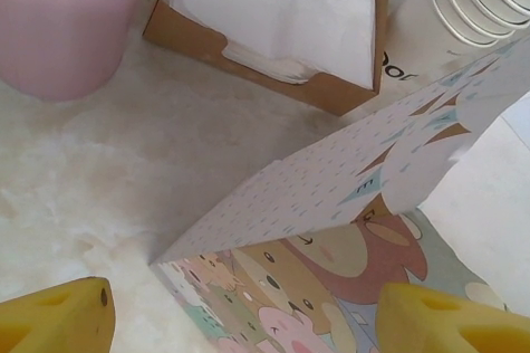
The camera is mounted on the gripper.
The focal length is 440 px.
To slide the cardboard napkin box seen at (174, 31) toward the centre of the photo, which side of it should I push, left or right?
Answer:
left
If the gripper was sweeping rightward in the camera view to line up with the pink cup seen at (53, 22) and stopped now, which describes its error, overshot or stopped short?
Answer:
overshot
